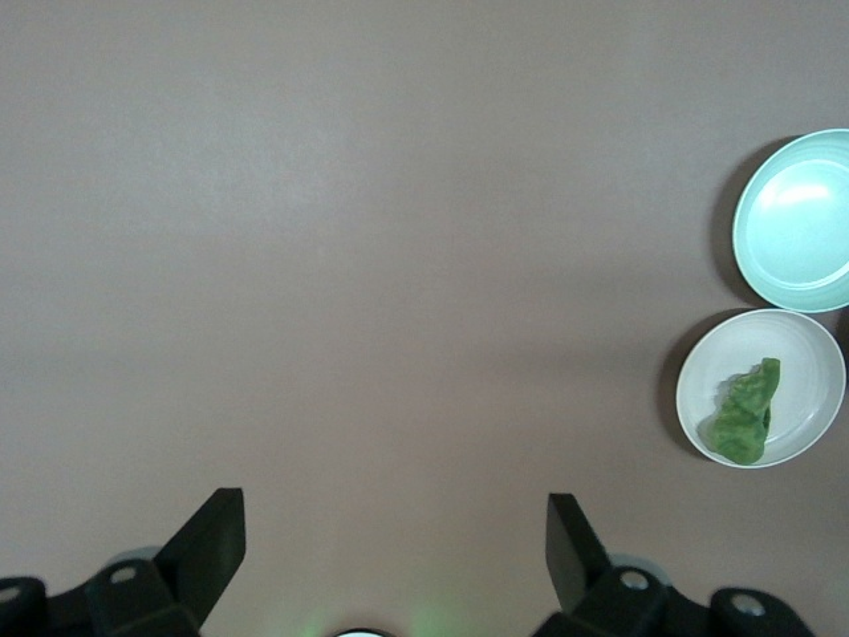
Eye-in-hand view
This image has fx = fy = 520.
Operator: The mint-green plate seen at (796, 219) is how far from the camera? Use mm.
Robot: Approximately 575 millimetres.
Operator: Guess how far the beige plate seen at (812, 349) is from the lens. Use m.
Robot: About 0.600 metres.
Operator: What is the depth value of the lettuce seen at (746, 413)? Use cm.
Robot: 59.8 centimetres from the camera.
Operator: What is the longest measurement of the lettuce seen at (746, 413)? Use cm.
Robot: It measures roughly 11.1 centimetres.
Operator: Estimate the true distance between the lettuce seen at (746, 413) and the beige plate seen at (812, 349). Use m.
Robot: It comes to 0.109 metres.
